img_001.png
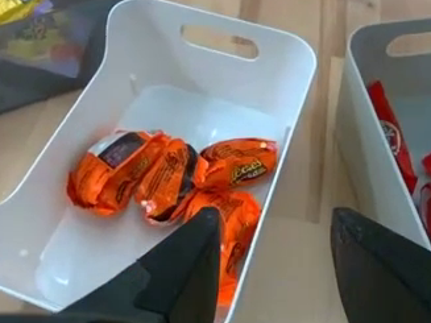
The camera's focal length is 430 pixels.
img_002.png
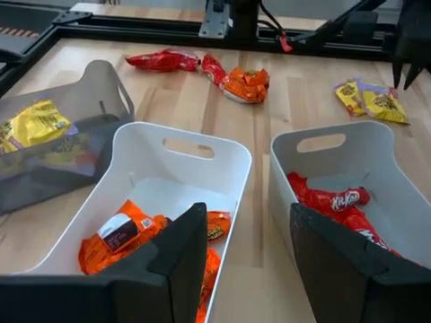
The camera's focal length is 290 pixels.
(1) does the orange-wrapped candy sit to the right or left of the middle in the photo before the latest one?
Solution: left
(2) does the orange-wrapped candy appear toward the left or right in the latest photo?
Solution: left
